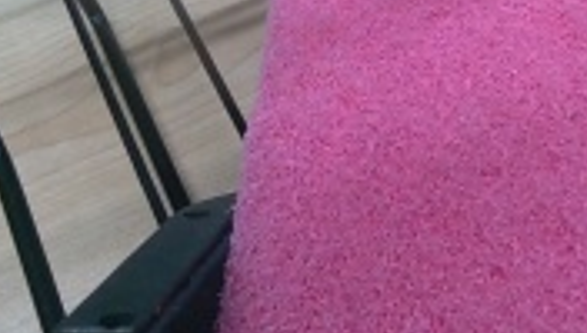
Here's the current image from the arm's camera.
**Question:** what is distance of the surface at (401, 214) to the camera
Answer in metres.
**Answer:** 0.07 m.

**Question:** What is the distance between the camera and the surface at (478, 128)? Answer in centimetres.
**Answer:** 8 cm.

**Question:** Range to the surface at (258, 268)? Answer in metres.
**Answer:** 0.07 m.

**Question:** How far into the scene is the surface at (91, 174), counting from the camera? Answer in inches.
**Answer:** 7 in.

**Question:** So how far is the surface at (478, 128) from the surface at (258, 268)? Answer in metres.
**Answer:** 0.03 m.

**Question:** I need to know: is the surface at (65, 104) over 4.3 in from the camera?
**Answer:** Yes.

